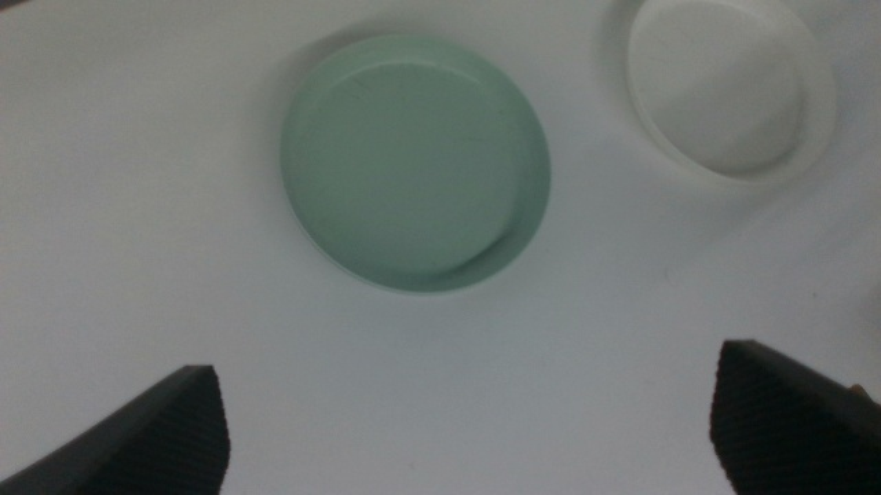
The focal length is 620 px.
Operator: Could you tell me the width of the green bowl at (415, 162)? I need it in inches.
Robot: 7.4 in.
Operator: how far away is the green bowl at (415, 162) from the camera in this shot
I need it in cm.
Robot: 44.4 cm.
